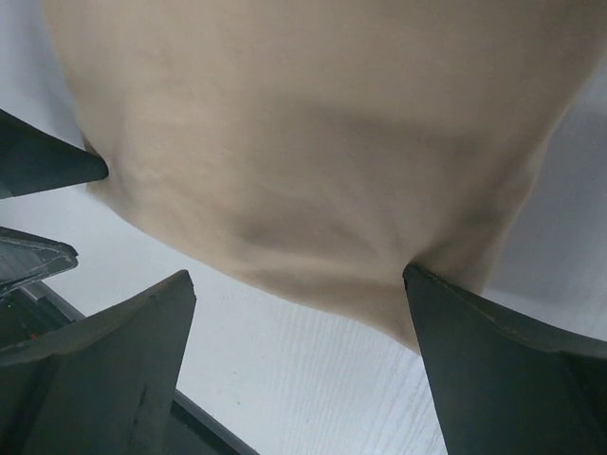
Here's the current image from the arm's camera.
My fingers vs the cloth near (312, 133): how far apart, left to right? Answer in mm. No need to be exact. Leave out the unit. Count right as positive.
5
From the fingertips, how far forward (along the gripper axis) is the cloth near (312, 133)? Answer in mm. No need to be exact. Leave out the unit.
51
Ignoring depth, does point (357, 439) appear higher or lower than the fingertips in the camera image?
lower
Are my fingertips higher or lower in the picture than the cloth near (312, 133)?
lower
